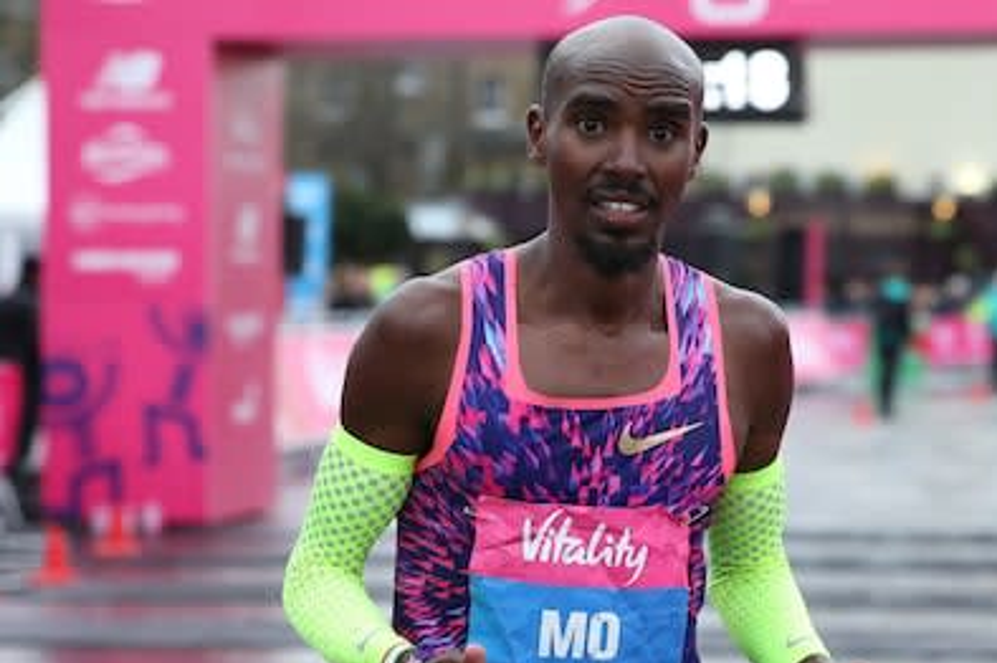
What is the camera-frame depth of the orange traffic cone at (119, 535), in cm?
1210.9
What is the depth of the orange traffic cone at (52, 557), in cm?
1096.9
